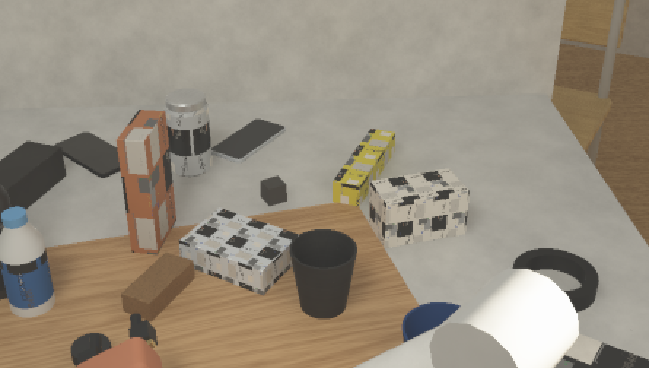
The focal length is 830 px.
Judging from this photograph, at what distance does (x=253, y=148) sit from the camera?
1433mm

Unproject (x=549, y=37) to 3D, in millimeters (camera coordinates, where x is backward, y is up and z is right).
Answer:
(-1573, 273, 415)

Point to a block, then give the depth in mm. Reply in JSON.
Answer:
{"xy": [273, 190], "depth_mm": 1281}

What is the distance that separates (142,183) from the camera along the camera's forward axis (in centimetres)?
111.8

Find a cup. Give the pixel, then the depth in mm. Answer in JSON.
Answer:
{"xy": [323, 284], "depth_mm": 1027}

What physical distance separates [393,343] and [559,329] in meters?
0.51

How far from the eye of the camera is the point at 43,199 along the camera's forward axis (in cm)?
130.6

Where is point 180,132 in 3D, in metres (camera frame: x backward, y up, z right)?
(-1.316, 0.083, -0.231)

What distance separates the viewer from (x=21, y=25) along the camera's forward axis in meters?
1.50

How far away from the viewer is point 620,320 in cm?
107.6

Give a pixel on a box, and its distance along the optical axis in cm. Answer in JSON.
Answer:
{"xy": [417, 208], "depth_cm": 117.8}

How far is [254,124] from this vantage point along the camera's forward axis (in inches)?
59.34

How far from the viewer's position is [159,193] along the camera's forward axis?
3.821ft

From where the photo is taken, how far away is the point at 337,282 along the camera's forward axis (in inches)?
40.58
